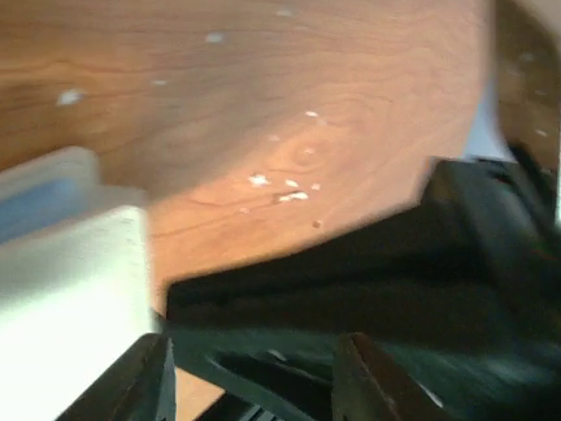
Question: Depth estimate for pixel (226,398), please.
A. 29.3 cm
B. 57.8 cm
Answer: A.

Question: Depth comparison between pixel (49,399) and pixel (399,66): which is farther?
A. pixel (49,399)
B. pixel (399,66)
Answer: B.

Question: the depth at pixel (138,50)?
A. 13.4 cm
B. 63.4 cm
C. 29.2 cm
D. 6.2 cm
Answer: A.

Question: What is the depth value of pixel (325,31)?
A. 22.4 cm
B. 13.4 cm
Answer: A.

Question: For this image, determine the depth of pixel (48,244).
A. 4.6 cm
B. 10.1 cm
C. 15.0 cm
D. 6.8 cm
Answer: B.

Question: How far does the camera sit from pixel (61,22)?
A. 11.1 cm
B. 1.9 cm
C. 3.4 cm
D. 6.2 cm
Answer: A.

